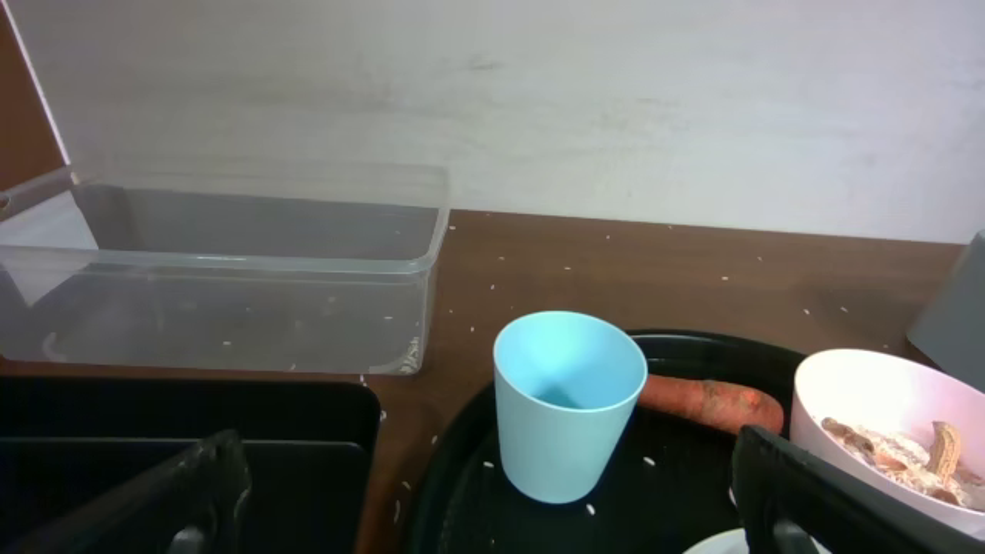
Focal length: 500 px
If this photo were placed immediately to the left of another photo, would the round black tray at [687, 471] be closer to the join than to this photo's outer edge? yes
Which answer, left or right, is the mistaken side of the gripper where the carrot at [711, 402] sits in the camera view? left
